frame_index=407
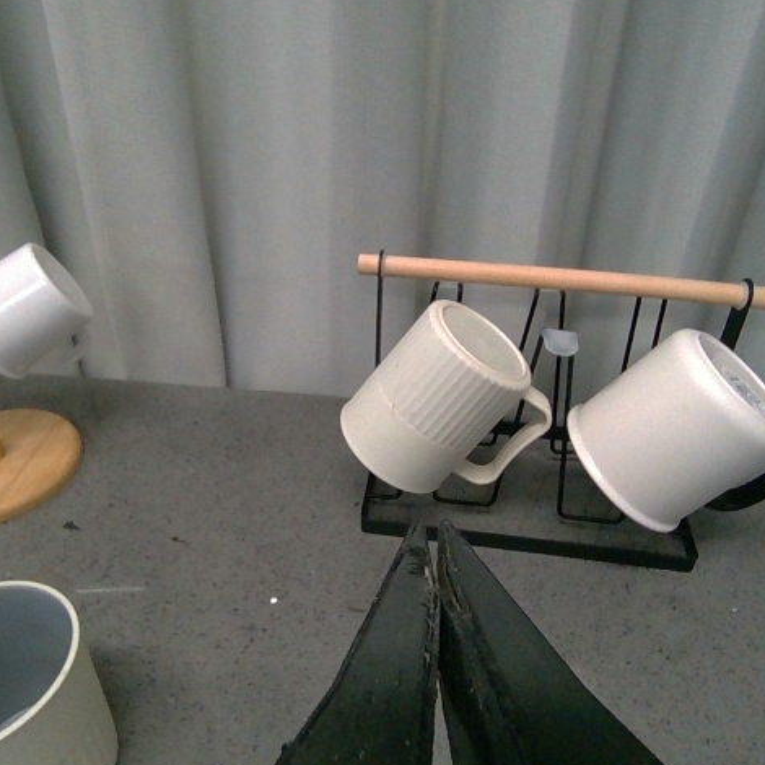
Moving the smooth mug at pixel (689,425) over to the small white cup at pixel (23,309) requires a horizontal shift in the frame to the left.
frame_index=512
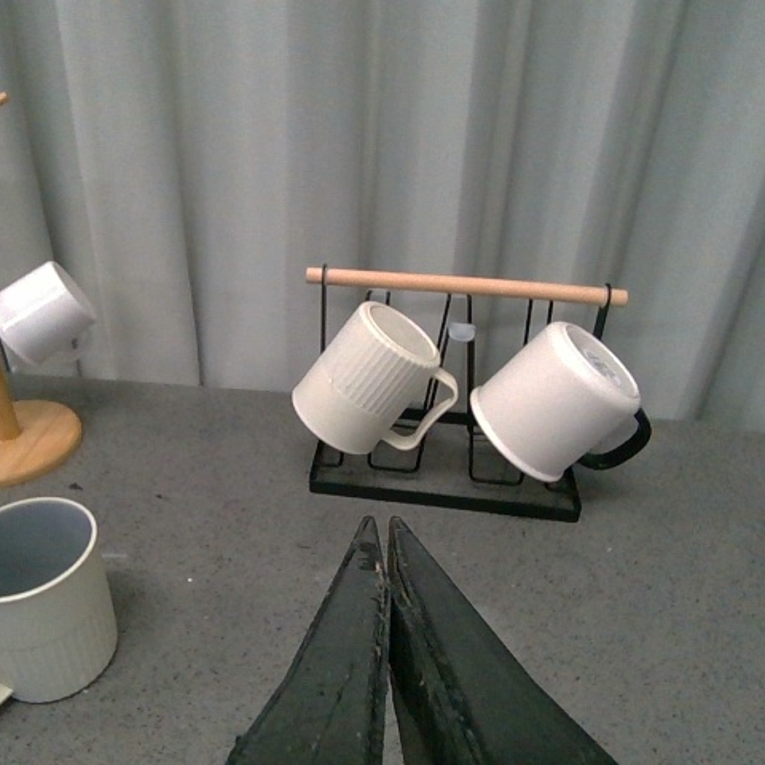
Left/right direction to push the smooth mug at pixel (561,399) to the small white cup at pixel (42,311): left.
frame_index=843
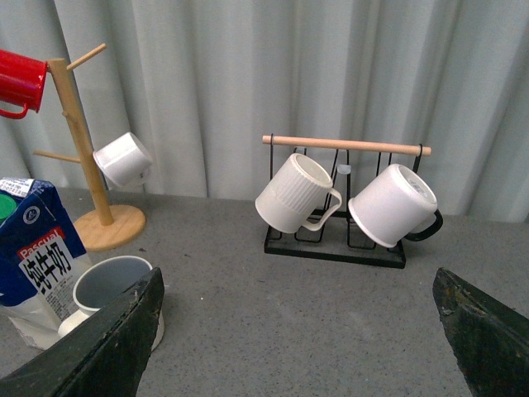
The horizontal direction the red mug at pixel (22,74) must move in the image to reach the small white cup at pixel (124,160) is right.
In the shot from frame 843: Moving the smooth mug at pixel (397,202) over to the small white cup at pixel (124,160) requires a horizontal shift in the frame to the left.
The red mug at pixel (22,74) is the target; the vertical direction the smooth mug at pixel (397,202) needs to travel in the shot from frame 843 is up.
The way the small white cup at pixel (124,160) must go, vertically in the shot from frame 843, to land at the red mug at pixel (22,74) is up.
